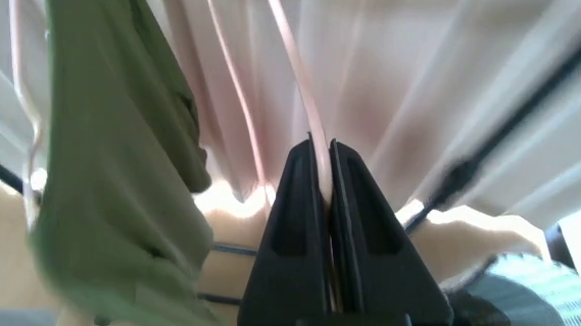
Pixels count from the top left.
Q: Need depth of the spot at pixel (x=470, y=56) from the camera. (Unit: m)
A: 0.668m
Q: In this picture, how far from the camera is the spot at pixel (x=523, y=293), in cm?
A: 78.6cm
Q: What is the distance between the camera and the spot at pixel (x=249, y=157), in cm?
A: 98.6cm
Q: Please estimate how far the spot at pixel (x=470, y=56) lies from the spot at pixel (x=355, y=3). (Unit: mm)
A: 290mm
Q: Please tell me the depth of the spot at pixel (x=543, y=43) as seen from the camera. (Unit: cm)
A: 64.0cm
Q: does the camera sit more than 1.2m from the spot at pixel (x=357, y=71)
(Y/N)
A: N
